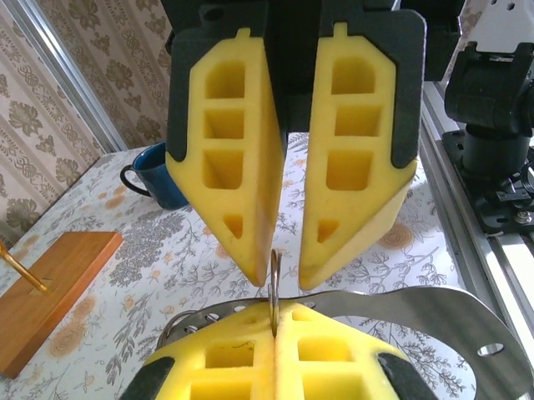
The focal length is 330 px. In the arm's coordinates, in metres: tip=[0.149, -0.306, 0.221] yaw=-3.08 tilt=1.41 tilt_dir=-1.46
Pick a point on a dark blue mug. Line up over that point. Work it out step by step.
Dark blue mug: at (171, 196)
Going straight down, the gripper lands at: (276, 319)
Offset right in the image ≈ -0.212 m
Offset up in the image ≈ 0.363 m
Image right, in the arm's axes = (cos(yaw), sin(yaw)) = (cos(-3.08), sin(-3.08)) = (-0.998, -0.062)
Image up, in the arm's axes = (-sin(yaw), cos(yaw)) = (0.062, -0.998)
Move = offset right × image right + offset up × image up = -0.212 × (-0.998, -0.062) + 0.363 × (0.062, -0.998) = (0.234, -0.349) m
Goal = tip + move = (0.149, -0.306) + (0.234, -0.349) = (0.383, -0.655) m
Distance to move = √(0.234² + (-0.349)²) = 0.420 m
Lined up before the move (within 0.02 m)? 0.420 ≥ 0.02, so no
